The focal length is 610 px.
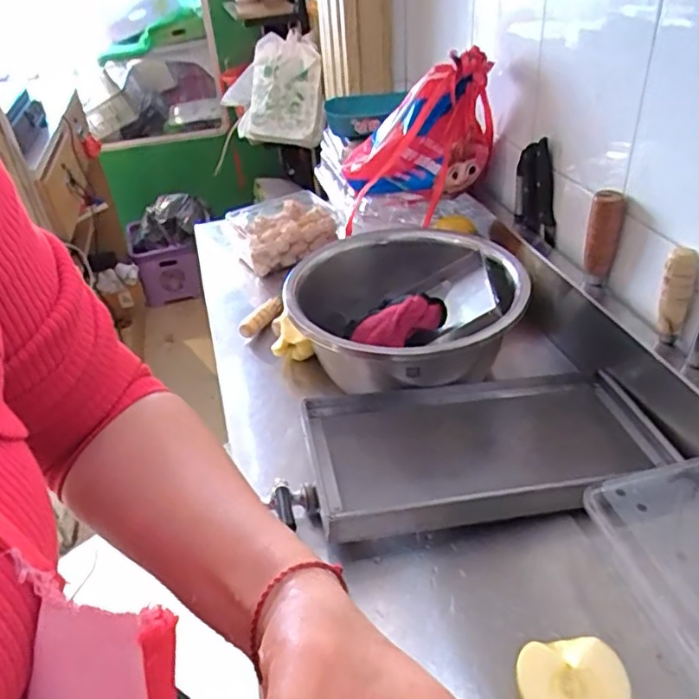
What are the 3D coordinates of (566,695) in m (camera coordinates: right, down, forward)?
(0.144, 0.230, 0.408)

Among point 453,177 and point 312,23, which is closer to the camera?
point 453,177

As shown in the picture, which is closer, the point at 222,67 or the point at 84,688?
the point at 84,688

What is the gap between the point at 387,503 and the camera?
527 mm

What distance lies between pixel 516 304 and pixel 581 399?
0.132 m

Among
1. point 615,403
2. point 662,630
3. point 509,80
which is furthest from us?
point 509,80

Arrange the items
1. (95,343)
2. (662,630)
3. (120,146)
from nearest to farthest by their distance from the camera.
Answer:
(95,343)
(662,630)
(120,146)

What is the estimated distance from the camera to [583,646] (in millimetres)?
433

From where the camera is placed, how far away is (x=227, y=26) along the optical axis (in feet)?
7.603

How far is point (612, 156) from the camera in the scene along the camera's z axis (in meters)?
1.034

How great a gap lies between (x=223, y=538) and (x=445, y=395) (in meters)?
0.413

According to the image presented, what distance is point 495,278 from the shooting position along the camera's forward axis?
2.502 ft

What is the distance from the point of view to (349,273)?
0.836 m

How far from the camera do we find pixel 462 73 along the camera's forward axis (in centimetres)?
86.1

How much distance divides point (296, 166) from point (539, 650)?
238.2 centimetres

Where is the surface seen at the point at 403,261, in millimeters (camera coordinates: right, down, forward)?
(71, -116, 810)

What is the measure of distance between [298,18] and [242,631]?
2.183 m

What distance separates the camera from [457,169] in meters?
0.865

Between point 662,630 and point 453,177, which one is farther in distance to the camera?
point 453,177

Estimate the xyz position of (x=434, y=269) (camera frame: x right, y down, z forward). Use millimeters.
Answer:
(111, -105, 801)

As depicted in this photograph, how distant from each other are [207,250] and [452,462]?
69.9 cm

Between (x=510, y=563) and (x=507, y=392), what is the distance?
19.4 centimetres

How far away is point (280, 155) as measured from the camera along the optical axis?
2678mm
